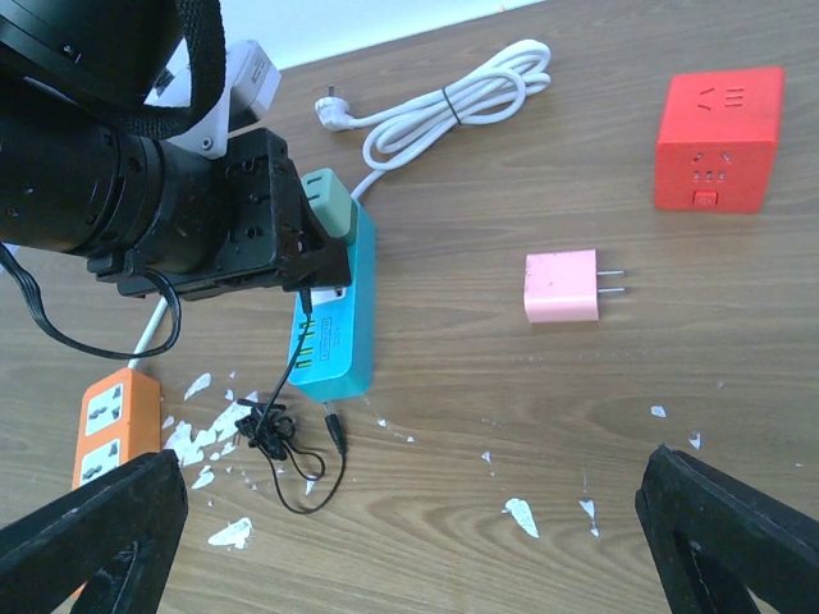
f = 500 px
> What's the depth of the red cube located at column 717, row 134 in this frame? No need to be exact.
about 27 cm
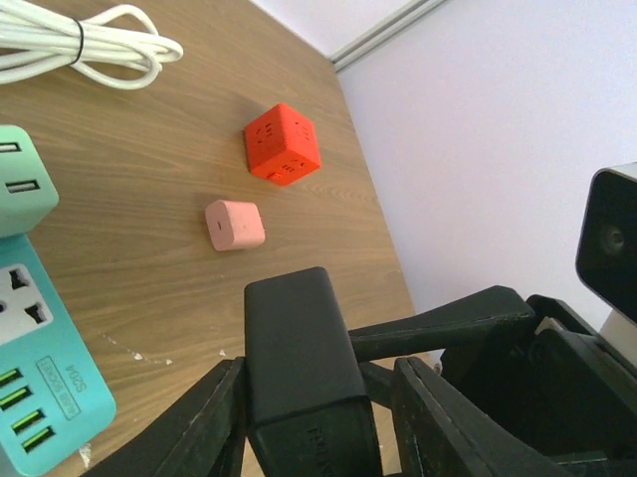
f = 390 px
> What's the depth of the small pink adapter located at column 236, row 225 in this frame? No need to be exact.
about 34 cm
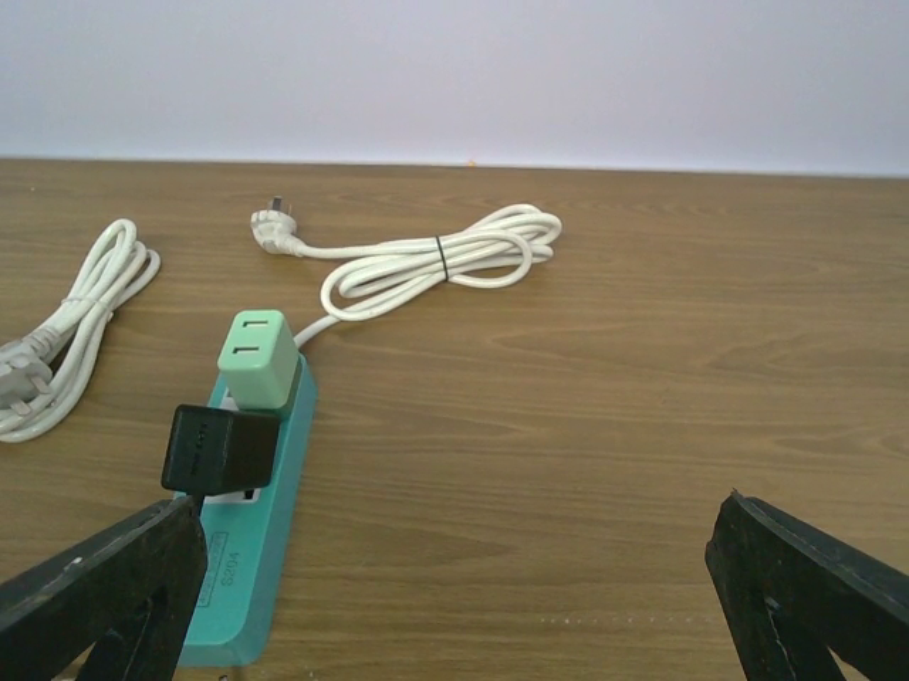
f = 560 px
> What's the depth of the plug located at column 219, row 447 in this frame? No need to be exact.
about 22 cm
